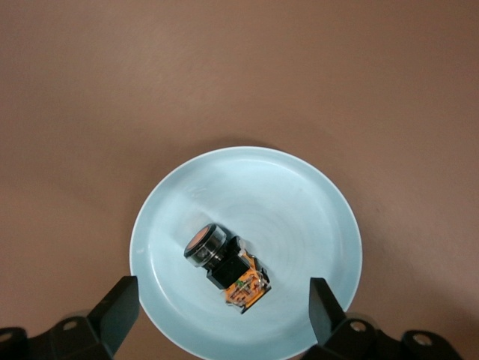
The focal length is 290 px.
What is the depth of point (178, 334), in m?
0.245
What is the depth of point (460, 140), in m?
0.237
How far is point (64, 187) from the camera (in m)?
0.241
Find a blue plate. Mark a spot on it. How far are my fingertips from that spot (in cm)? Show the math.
Where the fingertips would meet: at (223, 293), depth: about 16.4 cm
Blue plate: at (295, 220), depth: about 24.2 cm
Ahead = object depth - fingertip depth = 24.2 - 16.4 = 7.8 cm
Right of the fingertips: about 5.5 cm
Down from the fingertips: about -3.1 cm
Distance = sqrt(ahead^2 + right^2 + down^2) = sqrt(7.8^2 + 5.5^2 + (-3.1)^2) = 10.0 cm
